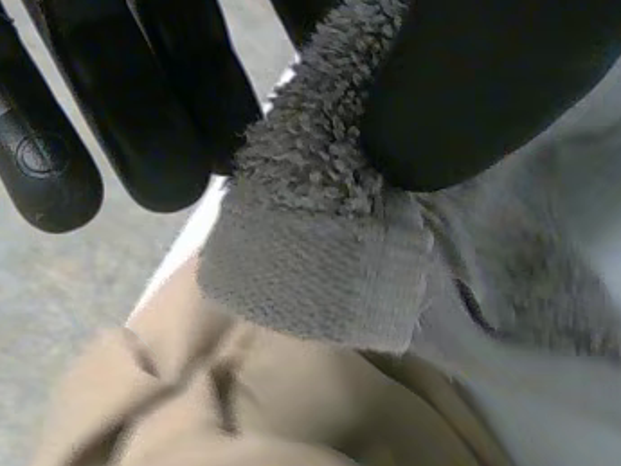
the spot at (278, 454) distance from viewpoint: 0.174 metres
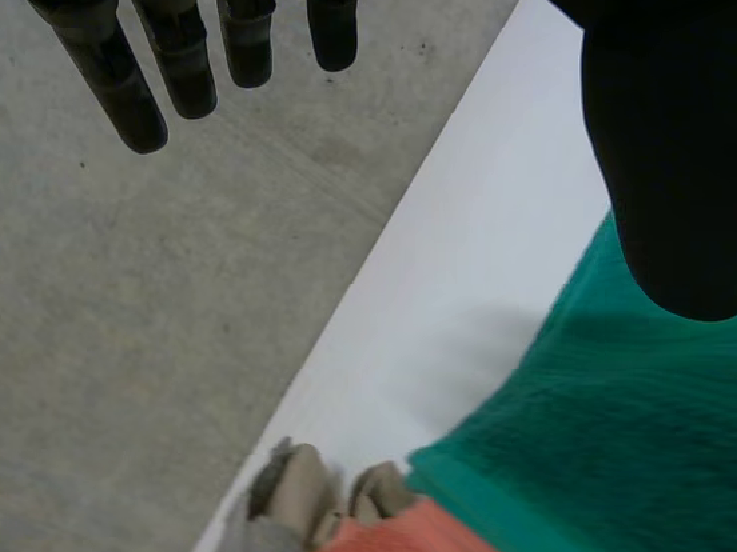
the spot at (66, 68) distance from viewpoint: 0.515 metres
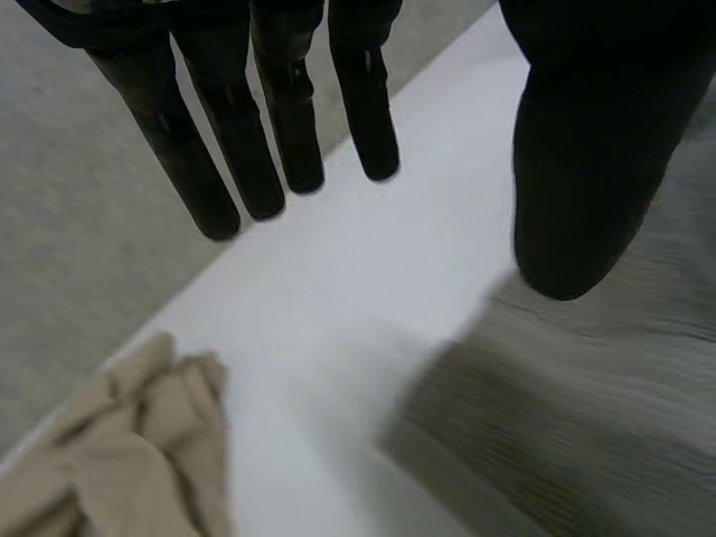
the spot at (350, 305) distance from viewpoint: 0.381 metres
